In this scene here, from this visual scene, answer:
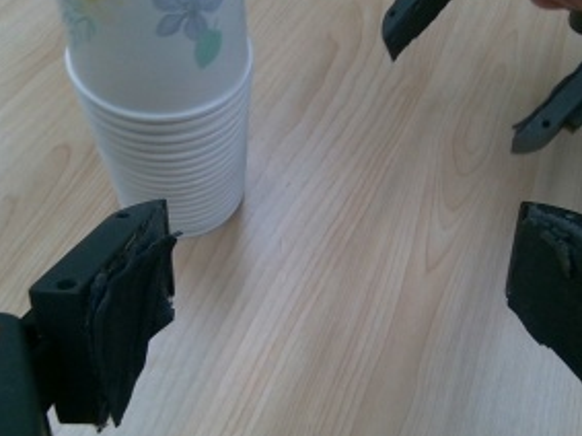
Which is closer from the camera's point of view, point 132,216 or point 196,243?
point 132,216

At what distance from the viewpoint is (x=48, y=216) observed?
0.788 feet

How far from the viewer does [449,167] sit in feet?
0.949

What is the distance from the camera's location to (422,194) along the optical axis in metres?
0.276

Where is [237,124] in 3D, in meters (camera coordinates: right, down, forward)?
(-0.023, -0.040, 0.192)

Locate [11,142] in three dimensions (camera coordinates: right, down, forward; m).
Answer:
(-0.163, -0.044, 0.261)

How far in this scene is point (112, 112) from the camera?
164 millimetres

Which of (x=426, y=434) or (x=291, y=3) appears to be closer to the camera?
(x=426, y=434)

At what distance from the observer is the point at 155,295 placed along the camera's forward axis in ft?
0.294

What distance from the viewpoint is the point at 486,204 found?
0.278 m

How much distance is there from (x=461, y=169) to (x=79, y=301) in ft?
0.883

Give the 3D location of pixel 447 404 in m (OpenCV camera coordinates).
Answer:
(0.076, 0.091, 0.215)

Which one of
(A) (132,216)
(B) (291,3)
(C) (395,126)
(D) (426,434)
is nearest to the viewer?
(A) (132,216)

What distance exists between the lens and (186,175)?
0.195 metres

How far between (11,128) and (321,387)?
0.232m

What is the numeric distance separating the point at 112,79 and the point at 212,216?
0.312 ft

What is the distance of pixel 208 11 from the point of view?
0.456ft

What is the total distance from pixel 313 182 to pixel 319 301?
0.075 meters

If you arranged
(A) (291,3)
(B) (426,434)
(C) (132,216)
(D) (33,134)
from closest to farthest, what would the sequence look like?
(C) (132,216)
(B) (426,434)
(D) (33,134)
(A) (291,3)

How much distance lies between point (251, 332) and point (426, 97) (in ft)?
0.686

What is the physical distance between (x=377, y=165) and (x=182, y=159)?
0.463 ft

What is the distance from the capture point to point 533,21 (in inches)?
15.10

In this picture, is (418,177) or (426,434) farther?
(418,177)
